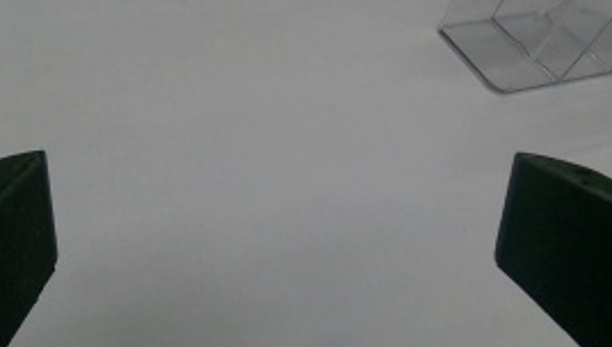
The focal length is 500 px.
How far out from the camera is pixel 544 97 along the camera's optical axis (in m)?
0.281

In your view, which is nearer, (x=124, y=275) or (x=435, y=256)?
(x=124, y=275)

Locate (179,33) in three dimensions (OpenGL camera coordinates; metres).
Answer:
(-0.066, 0.072, -0.248)

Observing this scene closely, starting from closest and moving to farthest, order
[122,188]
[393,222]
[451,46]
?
[122,188], [393,222], [451,46]

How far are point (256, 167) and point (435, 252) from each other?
78mm

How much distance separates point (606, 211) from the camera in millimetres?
81

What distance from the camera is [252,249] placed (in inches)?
7.22

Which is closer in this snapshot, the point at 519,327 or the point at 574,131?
the point at 519,327

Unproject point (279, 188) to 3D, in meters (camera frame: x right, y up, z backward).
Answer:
(-0.011, -0.006, -0.204)

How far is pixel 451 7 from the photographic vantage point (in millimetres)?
285

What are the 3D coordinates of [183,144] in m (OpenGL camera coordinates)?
(-0.052, 0.012, -0.206)

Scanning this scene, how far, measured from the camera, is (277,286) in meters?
0.177

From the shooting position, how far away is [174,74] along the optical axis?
229 mm

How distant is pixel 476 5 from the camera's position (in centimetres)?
28.2

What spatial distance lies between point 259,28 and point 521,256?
0.202 metres

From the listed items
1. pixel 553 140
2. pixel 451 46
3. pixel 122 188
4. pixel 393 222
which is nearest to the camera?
pixel 122 188

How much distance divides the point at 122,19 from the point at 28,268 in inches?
7.70

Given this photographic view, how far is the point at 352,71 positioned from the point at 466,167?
7.4 centimetres

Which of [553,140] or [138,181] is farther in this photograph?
[553,140]

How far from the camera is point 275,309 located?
17.2 cm

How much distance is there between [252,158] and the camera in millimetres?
210

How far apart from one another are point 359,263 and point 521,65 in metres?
0.161

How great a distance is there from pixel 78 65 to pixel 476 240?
19.1 cm
